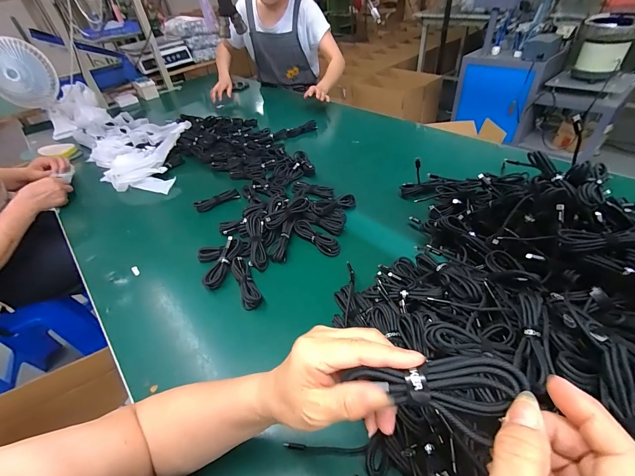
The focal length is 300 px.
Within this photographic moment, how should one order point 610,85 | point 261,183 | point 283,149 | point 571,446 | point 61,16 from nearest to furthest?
point 571,446
point 261,183
point 283,149
point 61,16
point 610,85

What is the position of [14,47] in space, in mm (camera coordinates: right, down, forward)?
(-990, -623, 979)

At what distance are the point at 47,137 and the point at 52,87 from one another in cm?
26.2

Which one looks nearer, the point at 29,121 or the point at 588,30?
the point at 29,121

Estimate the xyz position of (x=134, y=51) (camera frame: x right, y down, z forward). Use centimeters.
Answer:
(-94.9, -96.7, 155.9)

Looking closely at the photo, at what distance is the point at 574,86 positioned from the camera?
67.72 inches

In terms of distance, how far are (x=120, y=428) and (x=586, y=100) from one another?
95.20 inches

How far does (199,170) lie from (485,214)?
2.584ft

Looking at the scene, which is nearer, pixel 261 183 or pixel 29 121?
pixel 261 183

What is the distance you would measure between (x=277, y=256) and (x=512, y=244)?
0.401 meters

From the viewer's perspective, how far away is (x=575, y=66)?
1.746 metres

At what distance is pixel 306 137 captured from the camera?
1.044 meters

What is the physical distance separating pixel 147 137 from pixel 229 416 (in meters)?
1.040

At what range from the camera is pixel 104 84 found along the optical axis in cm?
152.0

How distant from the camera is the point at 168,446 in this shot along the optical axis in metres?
0.292

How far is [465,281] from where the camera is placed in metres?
0.403

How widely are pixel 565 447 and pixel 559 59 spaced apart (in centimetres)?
239.6

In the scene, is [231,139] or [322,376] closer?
[322,376]

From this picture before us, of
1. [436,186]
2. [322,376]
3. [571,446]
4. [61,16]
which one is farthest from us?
[61,16]

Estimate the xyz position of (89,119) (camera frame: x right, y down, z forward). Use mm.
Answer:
(-909, -472, 1197)

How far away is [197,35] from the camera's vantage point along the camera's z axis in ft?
5.389

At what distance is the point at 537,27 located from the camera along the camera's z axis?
1810 mm

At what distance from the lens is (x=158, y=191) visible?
0.821 meters
